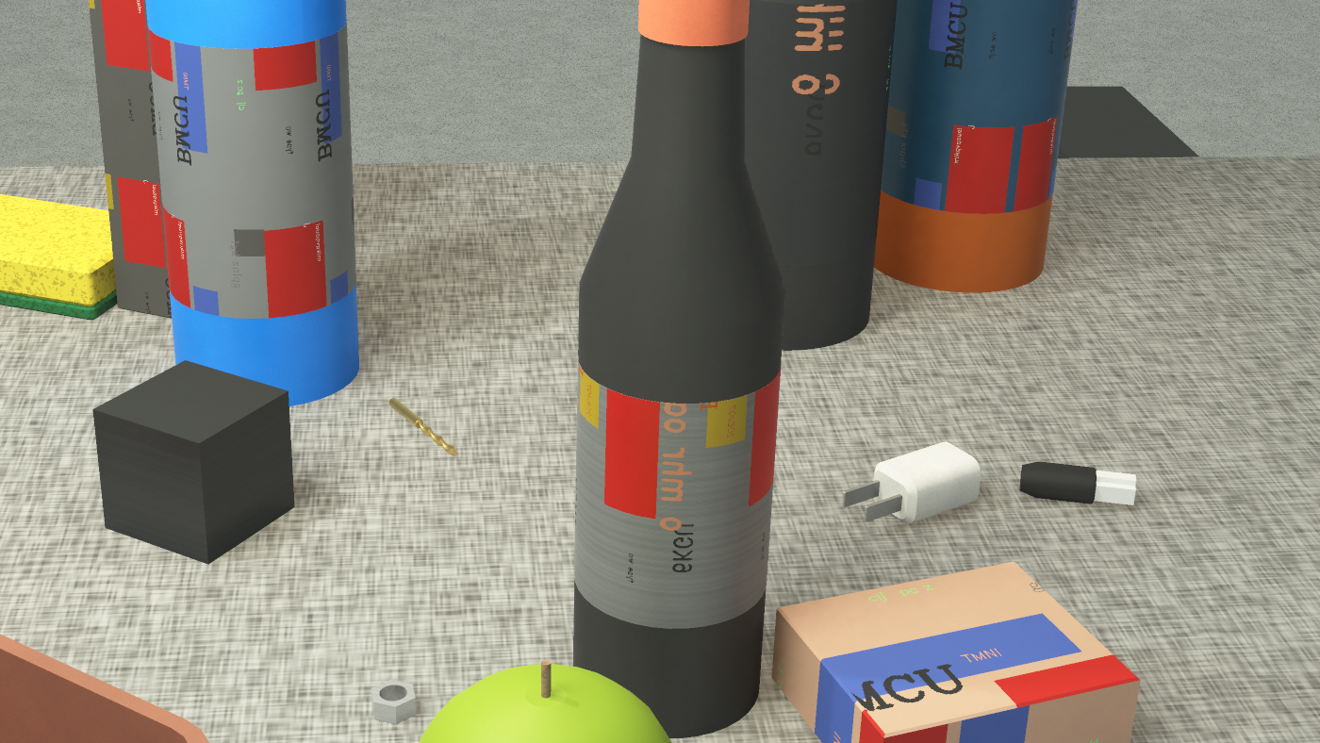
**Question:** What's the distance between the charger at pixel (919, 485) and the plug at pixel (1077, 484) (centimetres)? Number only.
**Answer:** 6.6

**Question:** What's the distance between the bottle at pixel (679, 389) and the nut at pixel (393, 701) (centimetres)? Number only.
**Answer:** 14.0

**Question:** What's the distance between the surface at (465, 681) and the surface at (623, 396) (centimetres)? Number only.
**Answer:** 12.6

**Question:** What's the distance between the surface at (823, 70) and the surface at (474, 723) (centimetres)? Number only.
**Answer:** 39.2

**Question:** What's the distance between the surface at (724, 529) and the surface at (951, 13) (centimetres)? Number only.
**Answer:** 37.9

